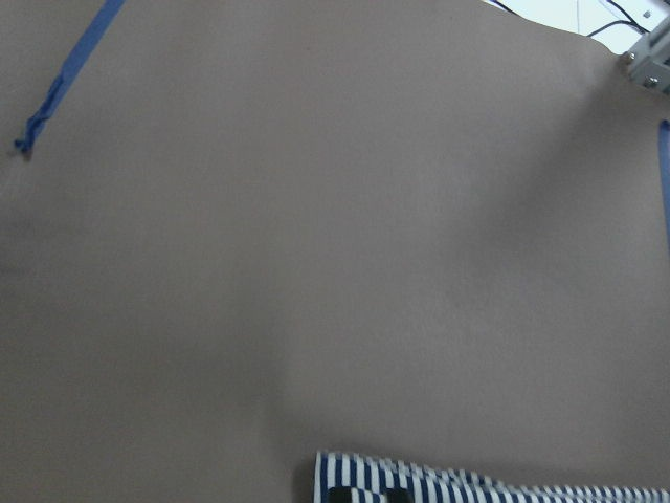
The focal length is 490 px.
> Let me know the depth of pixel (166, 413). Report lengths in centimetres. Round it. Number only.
22
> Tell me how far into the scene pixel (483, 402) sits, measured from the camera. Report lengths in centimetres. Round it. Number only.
25
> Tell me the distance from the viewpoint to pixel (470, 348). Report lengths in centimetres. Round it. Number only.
27
